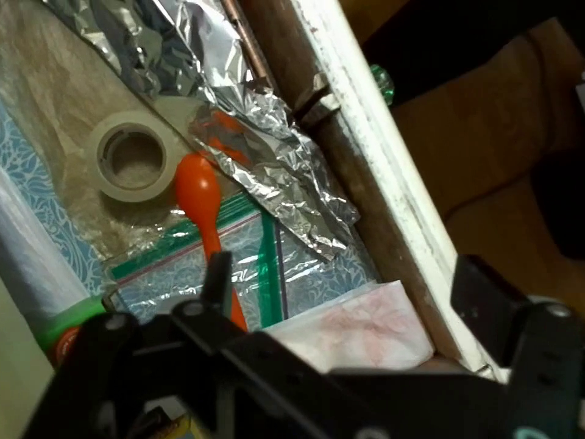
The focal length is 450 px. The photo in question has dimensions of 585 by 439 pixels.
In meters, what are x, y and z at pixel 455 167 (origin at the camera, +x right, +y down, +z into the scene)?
(0.410, -0.132, 1.170)

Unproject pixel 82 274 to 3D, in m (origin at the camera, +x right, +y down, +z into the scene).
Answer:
(-0.153, 0.040, 0.315)

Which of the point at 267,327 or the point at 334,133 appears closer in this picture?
the point at 334,133

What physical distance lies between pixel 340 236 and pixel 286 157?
71mm

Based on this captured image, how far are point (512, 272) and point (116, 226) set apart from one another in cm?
114.5

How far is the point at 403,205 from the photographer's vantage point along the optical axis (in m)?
0.286

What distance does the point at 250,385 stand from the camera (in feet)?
0.280

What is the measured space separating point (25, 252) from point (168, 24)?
7.48 inches

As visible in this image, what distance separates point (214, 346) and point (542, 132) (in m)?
1.348

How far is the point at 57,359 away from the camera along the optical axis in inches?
10.33

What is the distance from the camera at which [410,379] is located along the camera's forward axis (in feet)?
0.315

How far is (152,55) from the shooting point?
308mm

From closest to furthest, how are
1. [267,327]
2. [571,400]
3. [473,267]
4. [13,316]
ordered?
[571,400] < [473,267] < [13,316] < [267,327]

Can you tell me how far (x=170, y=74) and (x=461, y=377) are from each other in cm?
27.9

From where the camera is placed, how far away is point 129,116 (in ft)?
0.918

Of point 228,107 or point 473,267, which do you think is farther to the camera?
point 228,107

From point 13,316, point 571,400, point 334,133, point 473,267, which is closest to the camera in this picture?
point 571,400

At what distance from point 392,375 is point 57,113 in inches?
11.98

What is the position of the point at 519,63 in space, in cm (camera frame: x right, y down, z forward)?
(58.5, -40.4, 121.3)

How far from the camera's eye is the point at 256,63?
0.335 meters

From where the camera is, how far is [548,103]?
123.7 centimetres

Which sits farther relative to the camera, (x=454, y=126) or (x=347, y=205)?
(x=454, y=126)

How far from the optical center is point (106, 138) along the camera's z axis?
27.8 cm
